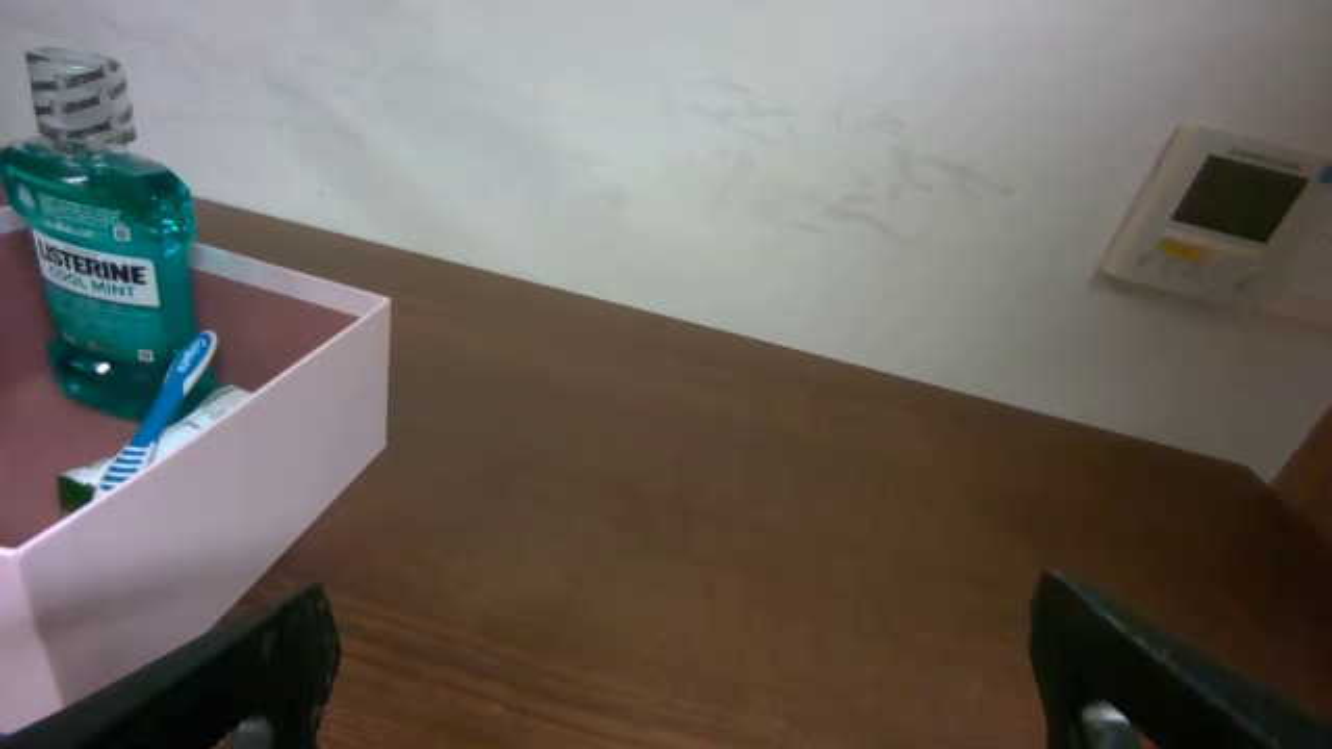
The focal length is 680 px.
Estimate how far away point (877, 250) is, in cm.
58.0
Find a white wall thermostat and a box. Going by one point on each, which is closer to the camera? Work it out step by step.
White wall thermostat: pixel (1233, 204), depth ~ 52.3 cm
Box: pixel (127, 573), depth ~ 21.5 cm
Depths: 21.5 < 52.3
Answer: box
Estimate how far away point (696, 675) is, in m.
0.293
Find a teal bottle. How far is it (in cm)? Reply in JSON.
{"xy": [105, 204], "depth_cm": 29.6}
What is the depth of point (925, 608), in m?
0.363
